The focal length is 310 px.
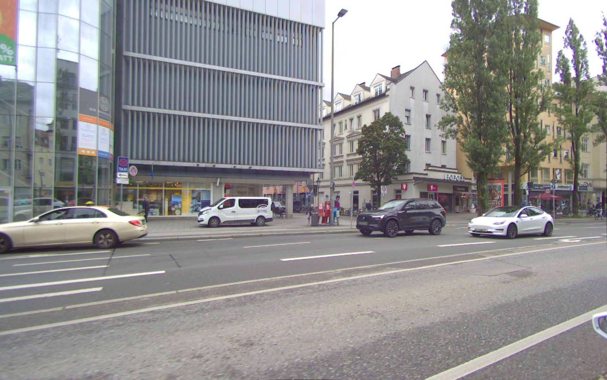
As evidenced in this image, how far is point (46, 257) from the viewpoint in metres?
8.69

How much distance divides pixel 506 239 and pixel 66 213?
53.3 feet

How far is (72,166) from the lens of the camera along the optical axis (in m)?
17.8

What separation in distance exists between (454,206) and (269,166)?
28203 mm

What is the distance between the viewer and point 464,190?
4122cm

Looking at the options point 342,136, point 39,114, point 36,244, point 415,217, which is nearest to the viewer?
point 36,244

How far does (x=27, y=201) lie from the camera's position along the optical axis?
18721 mm

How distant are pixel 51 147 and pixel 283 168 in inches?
641

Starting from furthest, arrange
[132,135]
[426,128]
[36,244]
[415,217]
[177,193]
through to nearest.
[426,128] > [177,193] > [132,135] > [415,217] > [36,244]

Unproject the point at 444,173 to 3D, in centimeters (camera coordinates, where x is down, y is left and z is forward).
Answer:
(-223, -1684, 3788)

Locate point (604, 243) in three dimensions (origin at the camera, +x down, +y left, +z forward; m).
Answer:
(1.61, -9.85, 10.28)

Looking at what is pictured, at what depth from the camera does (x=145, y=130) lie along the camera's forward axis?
81.2 ft

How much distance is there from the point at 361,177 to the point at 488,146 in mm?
17336

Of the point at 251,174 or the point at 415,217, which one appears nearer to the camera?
the point at 415,217

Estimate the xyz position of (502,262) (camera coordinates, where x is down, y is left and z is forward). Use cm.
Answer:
(149, -436, 691)

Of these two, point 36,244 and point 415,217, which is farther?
point 415,217

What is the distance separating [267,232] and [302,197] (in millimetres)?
45045

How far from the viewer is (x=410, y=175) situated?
35968mm

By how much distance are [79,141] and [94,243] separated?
10587 millimetres

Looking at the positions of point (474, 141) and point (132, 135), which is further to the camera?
point (474, 141)

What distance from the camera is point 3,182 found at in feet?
60.2

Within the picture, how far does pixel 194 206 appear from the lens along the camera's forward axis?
28003 mm

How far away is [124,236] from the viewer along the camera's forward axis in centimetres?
1091
